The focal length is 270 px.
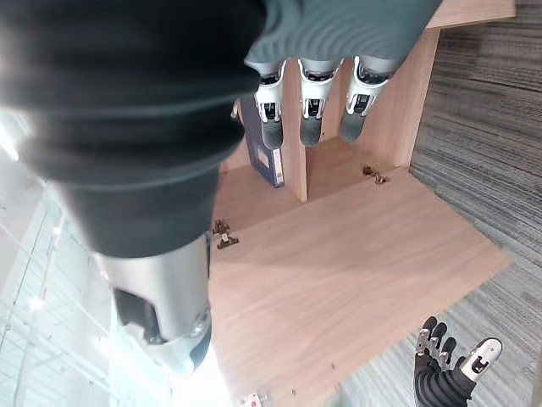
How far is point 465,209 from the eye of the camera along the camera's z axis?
779mm

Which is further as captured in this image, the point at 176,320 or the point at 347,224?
the point at 347,224

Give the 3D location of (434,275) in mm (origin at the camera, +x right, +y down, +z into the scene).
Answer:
(424, 142, 648)

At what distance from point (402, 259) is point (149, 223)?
736mm

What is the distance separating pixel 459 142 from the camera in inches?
28.92

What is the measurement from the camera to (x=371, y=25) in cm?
7.3

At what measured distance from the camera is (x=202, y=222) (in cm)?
7.6

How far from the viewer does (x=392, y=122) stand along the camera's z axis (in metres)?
0.821

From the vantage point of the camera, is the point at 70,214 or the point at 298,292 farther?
the point at 298,292

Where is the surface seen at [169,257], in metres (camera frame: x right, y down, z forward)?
(-0.024, 0.011, 0.071)

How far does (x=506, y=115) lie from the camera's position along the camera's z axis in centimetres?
61.3

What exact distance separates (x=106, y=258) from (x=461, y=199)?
0.952 metres

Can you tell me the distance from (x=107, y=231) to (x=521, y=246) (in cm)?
95.8

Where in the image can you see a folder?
(273, 172)

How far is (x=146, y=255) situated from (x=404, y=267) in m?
0.724

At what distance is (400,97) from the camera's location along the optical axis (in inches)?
30.15

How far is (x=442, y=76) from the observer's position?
0.721 meters
